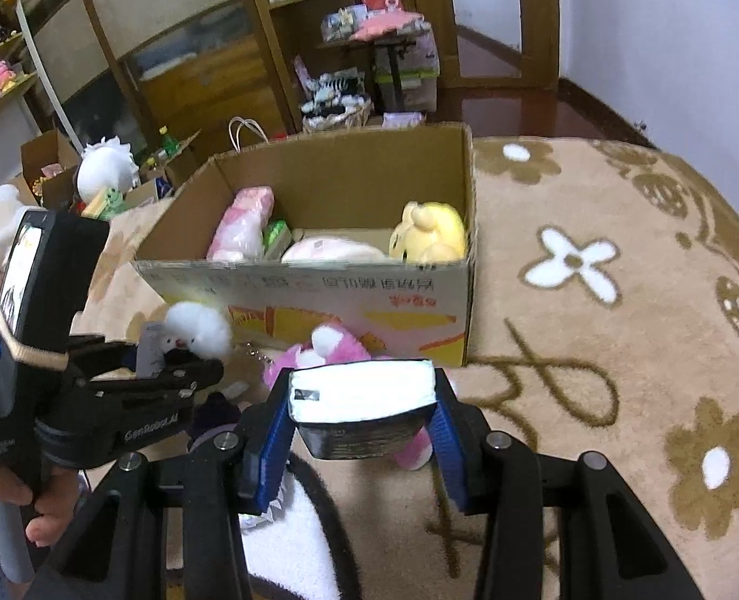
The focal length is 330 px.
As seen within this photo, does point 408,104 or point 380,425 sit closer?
point 380,425

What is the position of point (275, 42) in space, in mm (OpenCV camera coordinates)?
(-336, -937, 919)

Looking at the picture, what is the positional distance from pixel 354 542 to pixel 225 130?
1558 mm

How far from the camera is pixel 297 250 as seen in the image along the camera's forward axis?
232 mm

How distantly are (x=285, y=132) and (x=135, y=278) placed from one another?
3.844 ft

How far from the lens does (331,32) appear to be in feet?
3.120

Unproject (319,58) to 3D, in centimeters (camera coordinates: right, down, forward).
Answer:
(-21.1, -103.9, 115.6)

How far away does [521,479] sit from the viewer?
0.203ft

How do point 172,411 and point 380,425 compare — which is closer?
point 380,425

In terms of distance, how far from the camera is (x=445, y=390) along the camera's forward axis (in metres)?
0.101

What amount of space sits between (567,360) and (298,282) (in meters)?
0.187

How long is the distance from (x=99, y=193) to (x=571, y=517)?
3.493ft

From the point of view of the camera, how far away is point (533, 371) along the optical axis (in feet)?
0.682

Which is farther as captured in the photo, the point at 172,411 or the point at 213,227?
the point at 213,227

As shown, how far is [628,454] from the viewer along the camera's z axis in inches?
6.13

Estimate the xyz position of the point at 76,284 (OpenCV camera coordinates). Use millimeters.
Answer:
(-108, -5, 89)

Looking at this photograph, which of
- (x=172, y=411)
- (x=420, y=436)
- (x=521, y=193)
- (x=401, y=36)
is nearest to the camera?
(x=172, y=411)

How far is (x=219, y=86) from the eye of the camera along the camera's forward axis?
3.618 ft

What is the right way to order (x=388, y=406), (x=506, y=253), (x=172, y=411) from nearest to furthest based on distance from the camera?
(x=388, y=406), (x=172, y=411), (x=506, y=253)

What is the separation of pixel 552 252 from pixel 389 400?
238 millimetres

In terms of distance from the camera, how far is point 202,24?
0.876m

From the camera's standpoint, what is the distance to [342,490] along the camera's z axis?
19.2 centimetres

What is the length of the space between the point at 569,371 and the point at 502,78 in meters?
1.984
